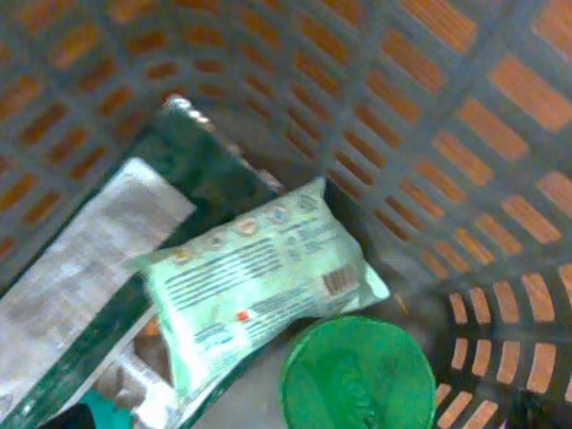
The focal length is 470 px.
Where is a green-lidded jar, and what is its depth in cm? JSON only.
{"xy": [358, 378], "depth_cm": 19.4}
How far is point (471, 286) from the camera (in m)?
0.238
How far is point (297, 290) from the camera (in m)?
0.248
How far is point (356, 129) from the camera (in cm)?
20.7
